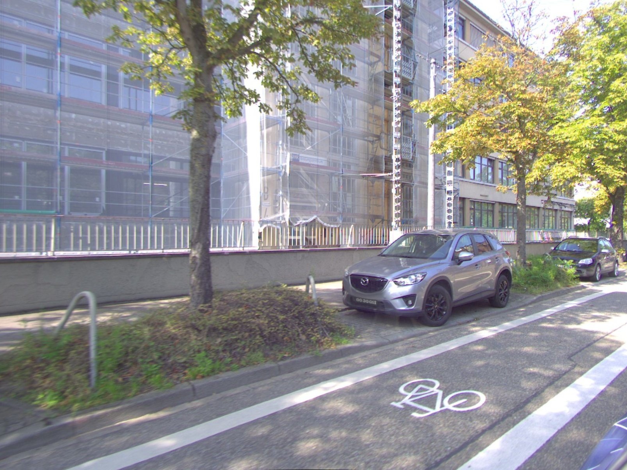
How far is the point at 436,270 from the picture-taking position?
21.4ft

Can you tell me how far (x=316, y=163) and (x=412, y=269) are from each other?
1140 centimetres

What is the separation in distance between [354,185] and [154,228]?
1020 centimetres

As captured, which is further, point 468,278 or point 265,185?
point 265,185

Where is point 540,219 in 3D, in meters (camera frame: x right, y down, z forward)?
(26.95, -1.83, 46.13)

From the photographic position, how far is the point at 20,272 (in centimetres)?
686

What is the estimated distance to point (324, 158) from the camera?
18.9 metres

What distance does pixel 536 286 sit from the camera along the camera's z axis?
9983 millimetres

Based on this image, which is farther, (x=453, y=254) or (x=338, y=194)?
(x=338, y=194)

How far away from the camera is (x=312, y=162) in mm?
17001

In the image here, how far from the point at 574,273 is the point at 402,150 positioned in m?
11.0

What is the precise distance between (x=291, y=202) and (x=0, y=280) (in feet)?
35.5

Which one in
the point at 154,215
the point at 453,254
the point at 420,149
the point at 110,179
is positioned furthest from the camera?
the point at 420,149

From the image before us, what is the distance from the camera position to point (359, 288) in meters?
6.84

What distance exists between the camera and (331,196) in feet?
60.1

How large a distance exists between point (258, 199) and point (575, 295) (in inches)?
414

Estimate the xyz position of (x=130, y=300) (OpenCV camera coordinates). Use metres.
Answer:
(-3.68, 1.28, 7.84)

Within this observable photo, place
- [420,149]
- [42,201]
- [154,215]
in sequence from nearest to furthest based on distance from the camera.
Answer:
[42,201] → [154,215] → [420,149]

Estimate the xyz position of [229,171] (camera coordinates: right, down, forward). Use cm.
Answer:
(-364, -264, 1681)

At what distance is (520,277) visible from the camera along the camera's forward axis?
10320mm

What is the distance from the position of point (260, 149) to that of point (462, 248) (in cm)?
1258

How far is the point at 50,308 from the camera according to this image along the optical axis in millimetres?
6997

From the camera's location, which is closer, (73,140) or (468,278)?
(468,278)
